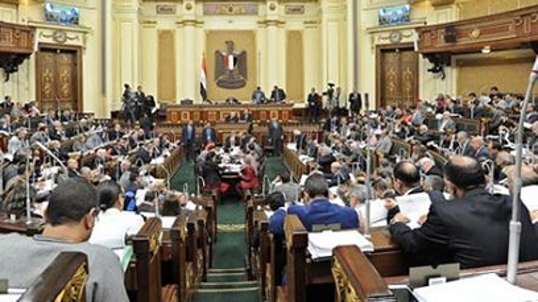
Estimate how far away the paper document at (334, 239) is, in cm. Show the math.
Opposite edges: (307, 250), (371, 242)
Actual size ≈ 37.5 cm
Size in pixels = √((371 − 307)² + (250 − 242)²) = 64 px
Focal length ≈ 530 px
Depth = focal length × actual size / size in pixels = 530 × 37.5 / 64 = 310.5 cm
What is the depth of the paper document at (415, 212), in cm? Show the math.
Opposite edges: (413, 193), (413, 228)
Actual size ≈ 23.0 cm
Size in pixels = 228 − 193 = 35 px
Depth = focal length × actual size / size in pixels = 530 × 23.0 / 35 = 348.3 cm
